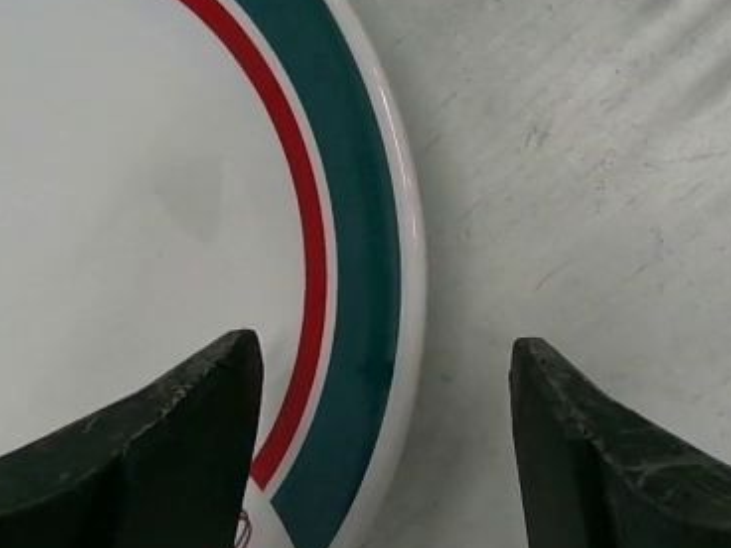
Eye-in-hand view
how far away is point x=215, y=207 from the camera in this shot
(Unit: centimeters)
18 centimeters.

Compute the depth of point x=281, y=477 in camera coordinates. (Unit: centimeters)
16 centimeters.

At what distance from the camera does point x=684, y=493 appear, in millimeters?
72 millimeters.

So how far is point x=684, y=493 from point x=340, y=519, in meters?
0.09 meters.

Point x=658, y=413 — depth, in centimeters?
16 centimeters.

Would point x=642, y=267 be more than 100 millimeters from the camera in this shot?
Yes.

